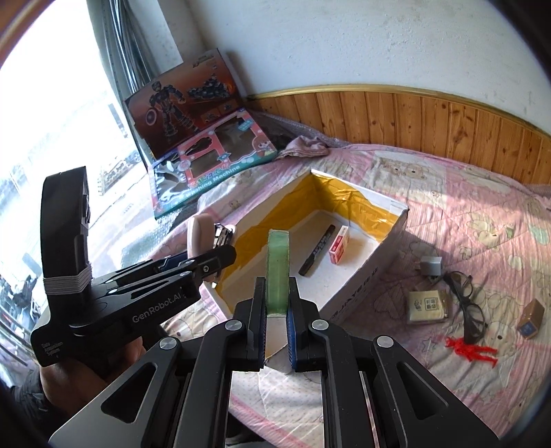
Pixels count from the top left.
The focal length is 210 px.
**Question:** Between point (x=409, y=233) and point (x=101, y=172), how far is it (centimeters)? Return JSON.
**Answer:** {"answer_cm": 611.6}

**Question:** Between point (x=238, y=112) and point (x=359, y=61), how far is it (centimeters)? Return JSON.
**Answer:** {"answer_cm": 50.6}

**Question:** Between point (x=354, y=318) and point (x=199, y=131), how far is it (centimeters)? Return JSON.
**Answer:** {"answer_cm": 85.2}

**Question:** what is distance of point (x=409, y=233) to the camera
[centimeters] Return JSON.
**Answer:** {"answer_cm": 38.8}

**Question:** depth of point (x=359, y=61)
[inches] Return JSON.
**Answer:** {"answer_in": 18.0}

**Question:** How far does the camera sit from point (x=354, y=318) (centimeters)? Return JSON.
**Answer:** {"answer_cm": 31.2}

